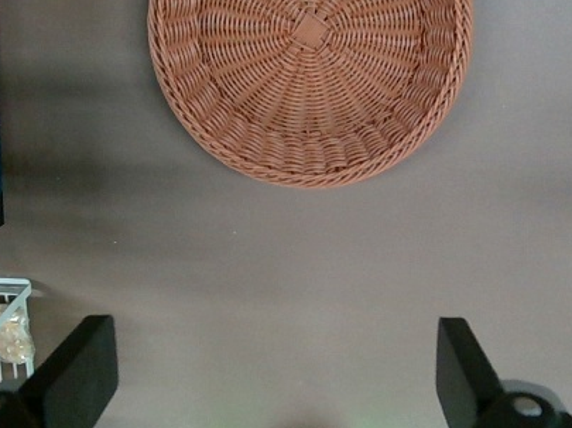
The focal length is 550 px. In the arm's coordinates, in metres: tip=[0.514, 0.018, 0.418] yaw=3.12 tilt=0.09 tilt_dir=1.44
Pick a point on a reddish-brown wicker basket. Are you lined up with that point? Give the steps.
Reddish-brown wicker basket: at (311, 21)
Where the gripper would land: (311, 99)
Offset right in the image ≈ 0.001 m
Offset up in the image ≈ 0.076 m
Image right, in the arm's axes = (cos(yaw), sin(yaw)) = (cos(3.12), sin(3.12)) = (-1.000, 0.022)
Image up, in the arm's axes = (-sin(yaw), cos(yaw)) = (-0.022, -1.000)
Move = offset right × image right + offset up × image up = 0.001 × (-1.000, 0.022) + 0.076 × (-0.022, -1.000) = (-0.003, -0.076) m
Goal = tip + move = (0.514, 0.018) + (-0.003, -0.076) = (0.511, -0.058) m
Distance to move = √((-0.003)² + (-0.076)²) = 0.076 m
Lined up (within 0.02 m)? 0.076 ≥ 0.02, so no
